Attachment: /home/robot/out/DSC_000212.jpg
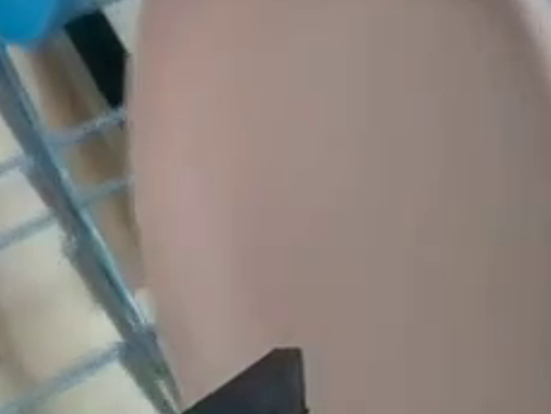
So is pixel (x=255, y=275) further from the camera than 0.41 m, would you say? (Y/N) N
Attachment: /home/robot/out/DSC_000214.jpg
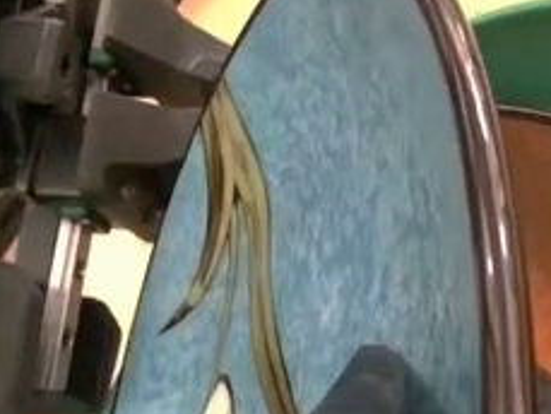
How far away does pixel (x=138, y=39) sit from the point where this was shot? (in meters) 0.217 m
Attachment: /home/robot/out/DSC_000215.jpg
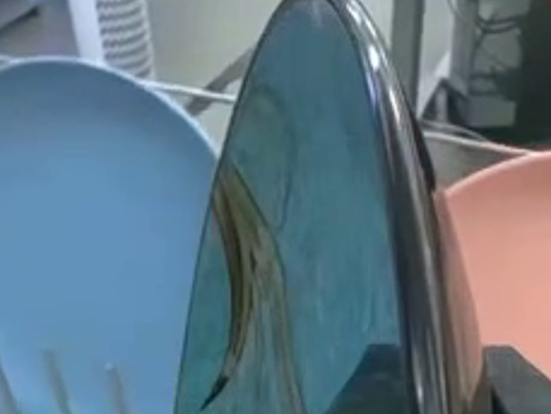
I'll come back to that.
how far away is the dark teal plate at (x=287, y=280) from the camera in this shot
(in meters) 0.154 m
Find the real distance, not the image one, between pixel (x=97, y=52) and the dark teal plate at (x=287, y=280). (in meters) 1.813 m
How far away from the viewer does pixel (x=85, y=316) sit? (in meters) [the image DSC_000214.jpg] 0.224 m
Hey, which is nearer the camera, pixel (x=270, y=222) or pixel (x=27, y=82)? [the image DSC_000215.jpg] Pixel (x=270, y=222)
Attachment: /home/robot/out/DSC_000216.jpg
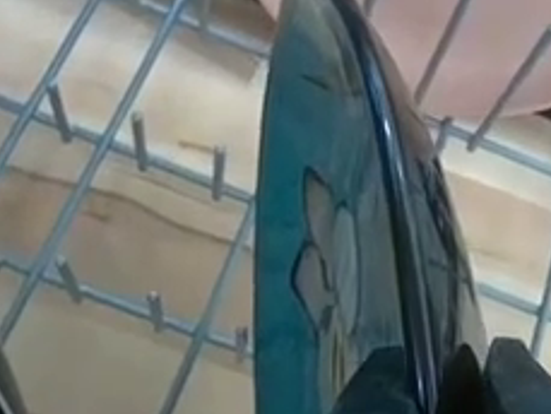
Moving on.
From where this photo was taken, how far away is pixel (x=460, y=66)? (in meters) 0.341 m
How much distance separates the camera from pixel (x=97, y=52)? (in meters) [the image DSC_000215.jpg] 1.886 m
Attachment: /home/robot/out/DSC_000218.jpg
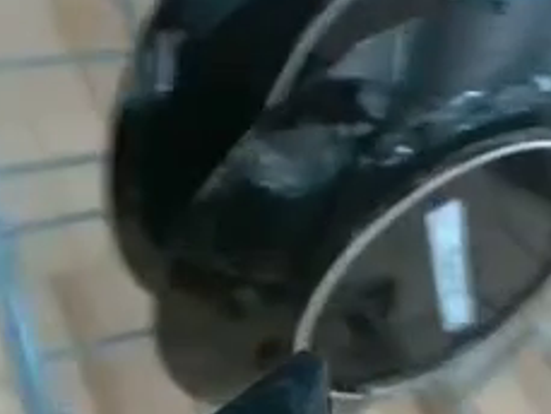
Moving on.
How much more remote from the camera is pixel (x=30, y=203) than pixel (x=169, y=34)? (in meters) 0.168 m
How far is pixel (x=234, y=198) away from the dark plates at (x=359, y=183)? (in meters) 0.040 m
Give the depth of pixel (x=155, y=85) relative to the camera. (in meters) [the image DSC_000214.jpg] 0.227 m
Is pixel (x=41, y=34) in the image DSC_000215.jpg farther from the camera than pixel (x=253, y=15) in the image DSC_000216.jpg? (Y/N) Y
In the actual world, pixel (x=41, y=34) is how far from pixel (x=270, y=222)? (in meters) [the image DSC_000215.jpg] 2.969 m
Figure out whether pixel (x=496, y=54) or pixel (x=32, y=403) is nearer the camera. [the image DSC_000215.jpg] Pixel (x=32, y=403)
